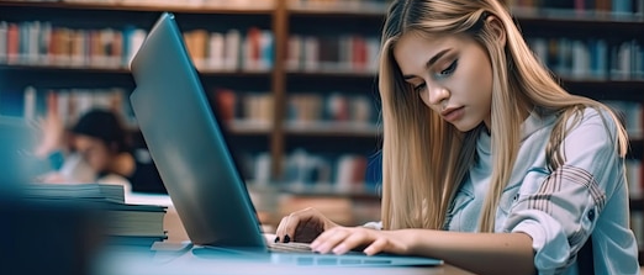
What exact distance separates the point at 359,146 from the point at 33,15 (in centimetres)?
176

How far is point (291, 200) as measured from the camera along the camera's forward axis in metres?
4.57

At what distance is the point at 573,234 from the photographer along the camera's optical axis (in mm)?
1095

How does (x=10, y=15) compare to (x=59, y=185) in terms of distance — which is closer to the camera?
(x=59, y=185)

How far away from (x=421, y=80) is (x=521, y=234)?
1.23ft

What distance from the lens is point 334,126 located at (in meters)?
4.82

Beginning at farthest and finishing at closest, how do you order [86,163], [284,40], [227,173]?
[284,40], [86,163], [227,173]

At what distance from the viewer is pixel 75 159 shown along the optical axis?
4044mm

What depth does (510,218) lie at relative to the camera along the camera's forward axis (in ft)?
3.62

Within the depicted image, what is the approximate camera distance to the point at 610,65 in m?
4.86

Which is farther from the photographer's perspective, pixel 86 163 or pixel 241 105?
pixel 241 105

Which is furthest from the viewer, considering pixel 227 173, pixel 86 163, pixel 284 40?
pixel 284 40

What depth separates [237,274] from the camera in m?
0.52

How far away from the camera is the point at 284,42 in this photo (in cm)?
471

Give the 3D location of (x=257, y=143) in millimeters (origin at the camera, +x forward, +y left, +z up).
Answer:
(4956, 330, -31)

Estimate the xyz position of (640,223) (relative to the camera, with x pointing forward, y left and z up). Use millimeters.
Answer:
(4872, -1614, -437)

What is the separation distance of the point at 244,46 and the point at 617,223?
143 inches

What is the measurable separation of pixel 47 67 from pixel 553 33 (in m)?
2.55

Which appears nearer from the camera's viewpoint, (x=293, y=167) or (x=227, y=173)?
(x=227, y=173)

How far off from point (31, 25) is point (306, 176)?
1540mm

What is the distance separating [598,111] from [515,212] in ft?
0.77

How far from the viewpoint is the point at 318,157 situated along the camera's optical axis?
487 cm

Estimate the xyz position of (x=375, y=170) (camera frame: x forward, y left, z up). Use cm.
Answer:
(476, -26, -16)
